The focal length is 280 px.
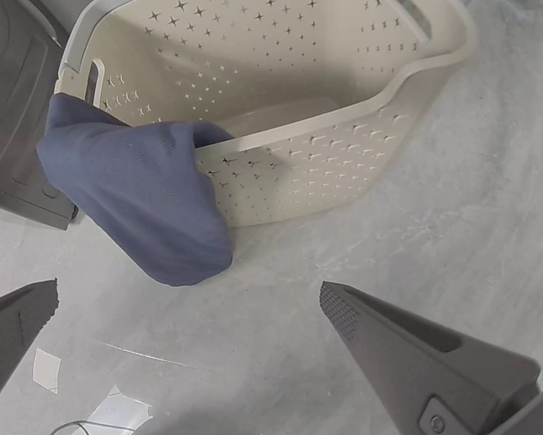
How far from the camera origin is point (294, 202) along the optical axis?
420 mm

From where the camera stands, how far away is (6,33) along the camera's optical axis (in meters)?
0.279

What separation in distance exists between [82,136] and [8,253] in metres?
0.663

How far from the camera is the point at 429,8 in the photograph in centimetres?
21.1

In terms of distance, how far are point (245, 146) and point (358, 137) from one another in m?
0.117

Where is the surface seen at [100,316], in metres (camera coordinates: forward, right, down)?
(0.499, -0.320, 0.216)

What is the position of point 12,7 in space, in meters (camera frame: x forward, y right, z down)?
(0.273, -0.459, -0.371)

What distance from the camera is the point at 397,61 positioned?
11.94 inches

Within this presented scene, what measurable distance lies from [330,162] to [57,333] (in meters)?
0.625

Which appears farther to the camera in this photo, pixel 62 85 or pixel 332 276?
pixel 332 276

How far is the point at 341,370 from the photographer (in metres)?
0.455

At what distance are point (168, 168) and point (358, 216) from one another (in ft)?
1.299

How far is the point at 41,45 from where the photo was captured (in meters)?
0.367

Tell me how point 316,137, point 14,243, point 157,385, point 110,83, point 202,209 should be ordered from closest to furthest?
point 202,209
point 316,137
point 110,83
point 157,385
point 14,243

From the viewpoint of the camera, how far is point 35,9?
0.327 m

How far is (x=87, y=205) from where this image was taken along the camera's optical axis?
22.0cm

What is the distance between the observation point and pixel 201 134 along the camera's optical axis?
0.199m

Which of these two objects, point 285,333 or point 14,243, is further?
point 14,243

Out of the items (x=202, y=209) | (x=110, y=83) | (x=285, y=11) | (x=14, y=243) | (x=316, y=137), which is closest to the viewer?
(x=202, y=209)

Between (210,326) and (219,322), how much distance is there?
1.8cm

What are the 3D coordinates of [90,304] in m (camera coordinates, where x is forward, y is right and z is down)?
(0.505, -0.351, 0.200)

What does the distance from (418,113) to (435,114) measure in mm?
364

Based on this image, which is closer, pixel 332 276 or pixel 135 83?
pixel 135 83
